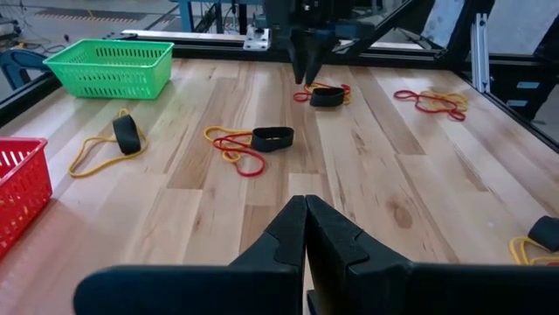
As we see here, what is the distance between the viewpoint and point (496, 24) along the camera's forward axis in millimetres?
2209

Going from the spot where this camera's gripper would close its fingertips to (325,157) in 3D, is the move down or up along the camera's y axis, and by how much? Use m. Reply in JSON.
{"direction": "up", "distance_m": 0.023}

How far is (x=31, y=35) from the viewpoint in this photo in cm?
317.3

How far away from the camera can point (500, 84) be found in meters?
0.61

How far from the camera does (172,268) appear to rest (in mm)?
35

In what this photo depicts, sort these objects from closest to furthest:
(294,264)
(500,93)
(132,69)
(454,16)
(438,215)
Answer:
(294,264), (438,215), (132,69), (454,16), (500,93)

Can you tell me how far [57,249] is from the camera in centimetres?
22.7

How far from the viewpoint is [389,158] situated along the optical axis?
34.6 centimetres

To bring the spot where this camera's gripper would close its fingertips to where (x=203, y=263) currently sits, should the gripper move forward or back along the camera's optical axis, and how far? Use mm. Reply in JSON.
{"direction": "forward", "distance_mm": 117}

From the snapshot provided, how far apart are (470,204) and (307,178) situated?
0.17m

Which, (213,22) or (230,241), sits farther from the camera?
(213,22)

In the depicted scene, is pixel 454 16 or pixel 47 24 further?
pixel 47 24

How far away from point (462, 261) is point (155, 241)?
0.26 m

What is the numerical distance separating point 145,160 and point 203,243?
0.456ft

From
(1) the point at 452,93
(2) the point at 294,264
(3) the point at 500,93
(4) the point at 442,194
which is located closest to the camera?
(2) the point at 294,264

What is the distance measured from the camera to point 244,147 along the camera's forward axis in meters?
0.35

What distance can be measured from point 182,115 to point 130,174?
12.9cm

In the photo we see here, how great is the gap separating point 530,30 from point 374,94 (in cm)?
227.1

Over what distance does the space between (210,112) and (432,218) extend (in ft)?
1.02

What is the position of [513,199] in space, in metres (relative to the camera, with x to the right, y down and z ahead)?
(0.248, 0.042, 0.300)

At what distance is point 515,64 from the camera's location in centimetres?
58.8

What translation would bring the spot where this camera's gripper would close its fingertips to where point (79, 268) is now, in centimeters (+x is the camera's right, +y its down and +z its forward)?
(-16.5, 6.4, 10.6)

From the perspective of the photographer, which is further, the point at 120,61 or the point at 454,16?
the point at 454,16

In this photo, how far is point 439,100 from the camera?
0.48m

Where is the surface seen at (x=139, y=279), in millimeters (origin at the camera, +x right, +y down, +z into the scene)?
(-17, 15, 35)

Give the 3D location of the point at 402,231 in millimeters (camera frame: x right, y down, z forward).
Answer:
(111, 66, 259)

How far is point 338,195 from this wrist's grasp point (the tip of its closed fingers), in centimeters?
19.0
